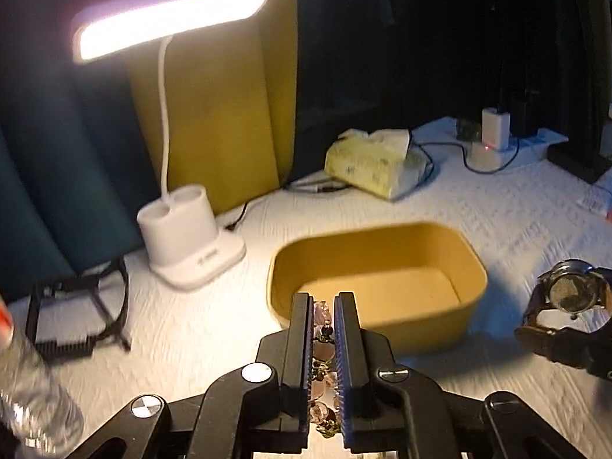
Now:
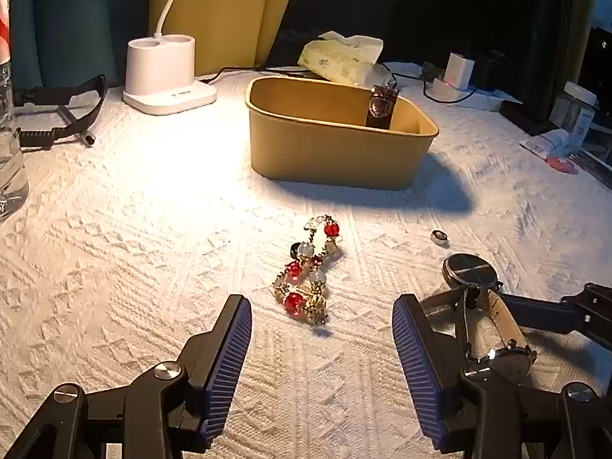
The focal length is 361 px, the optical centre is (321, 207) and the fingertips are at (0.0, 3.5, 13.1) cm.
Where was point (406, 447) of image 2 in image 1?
out of view
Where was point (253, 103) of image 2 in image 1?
[279, 289]
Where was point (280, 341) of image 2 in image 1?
out of view
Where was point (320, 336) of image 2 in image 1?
out of view
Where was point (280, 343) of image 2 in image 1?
out of view
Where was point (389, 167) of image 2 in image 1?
[438, 336]
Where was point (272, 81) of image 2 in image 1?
[296, 246]
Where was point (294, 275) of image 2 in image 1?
out of view
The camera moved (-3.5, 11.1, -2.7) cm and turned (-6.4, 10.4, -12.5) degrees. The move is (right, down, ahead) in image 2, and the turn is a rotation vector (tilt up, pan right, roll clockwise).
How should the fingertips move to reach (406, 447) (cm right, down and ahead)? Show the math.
Same point in image 1: out of view, so can't triangulate
Depth by eye ≈ 12.8 cm
Right of the camera ≈ 3.7 cm
Down from the camera ≈ 10.4 cm
Offset = (right, down, depth) − fingertips = (3.7, 10.4, 12.8) − (0.0, 3.5, 13.1) = (3.7, 6.9, -0.3) cm
Between the fingers? no
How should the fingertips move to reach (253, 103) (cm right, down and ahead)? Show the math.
Same point in image 1: (279, 289)
Lens distortion: small
Without the rotation = (279, 289) rotated by (6.4, -10.4, 12.5) degrees = (199, 232)
Shift in y = 232 − 103 = 129 px
Pixels from centre = 232 − 207 = 25 px
Depth = (focal length × move down − pixels from centre × move ahead) / shift = (361 × 11.1 − 25 × (-2.7)) / 129 = (4007.1 − (-67.5)) / 129 = 4074.6 / 129 = 31.6 cm
Right of the camera ≈ -6.2 cm
Down from the camera ≈ -9.6 cm
Offset = (right, down, depth) − fingertips = (-6.2, -9.6, 31.6) − (0.0, 3.5, 13.1) = (-6.2, -13.1, 18.5) cm
Between the fingers? no
